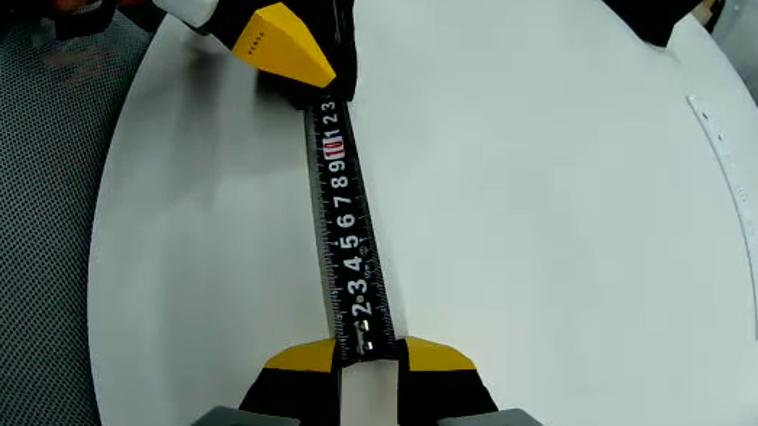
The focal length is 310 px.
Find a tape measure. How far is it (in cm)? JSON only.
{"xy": [352, 274], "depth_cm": 11.4}
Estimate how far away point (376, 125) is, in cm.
17.7
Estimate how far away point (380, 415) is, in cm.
10.9
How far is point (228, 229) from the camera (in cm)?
15.3
